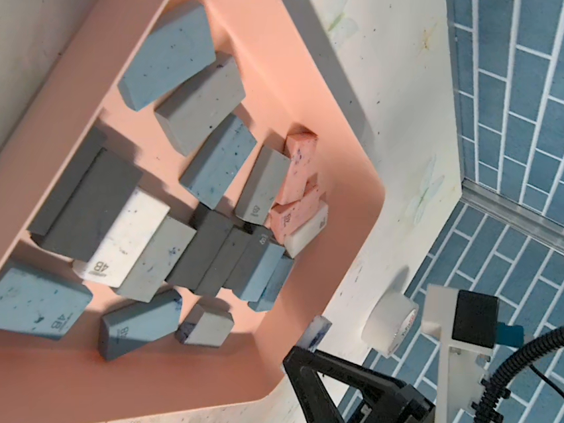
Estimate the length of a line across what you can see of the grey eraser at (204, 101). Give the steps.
Physical size ≈ 4.6 cm
Endpoints: (167, 137), (238, 71)
Size in the image = √((238 − 167)² + (137 − 71)²) = 97 px
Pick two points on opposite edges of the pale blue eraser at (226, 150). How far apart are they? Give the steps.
Physical size ≈ 4.4 cm
Endpoints: (195, 196), (245, 124)
Size in the image = √((245 − 195)² + (196 − 124)²) = 88 px
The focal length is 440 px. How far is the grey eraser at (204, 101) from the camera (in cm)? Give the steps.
Depth = focal length × physical size / size in the image = 440 × 4.6 / 97 = 20.9 cm
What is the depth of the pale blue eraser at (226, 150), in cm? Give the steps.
Depth = focal length × physical size / size in the image = 440 × 4.4 / 88 = 22.0 cm
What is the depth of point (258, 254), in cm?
30.7
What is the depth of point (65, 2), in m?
0.155
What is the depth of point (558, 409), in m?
0.722
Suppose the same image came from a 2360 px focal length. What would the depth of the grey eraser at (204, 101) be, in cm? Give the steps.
Depth = focal length × physical size / size in the image = 2360 × 4.6 / 97 = 111.9 cm
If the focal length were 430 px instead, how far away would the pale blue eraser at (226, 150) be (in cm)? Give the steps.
Depth = focal length × physical size / size in the image = 430 × 4.4 / 88 = 21.5 cm
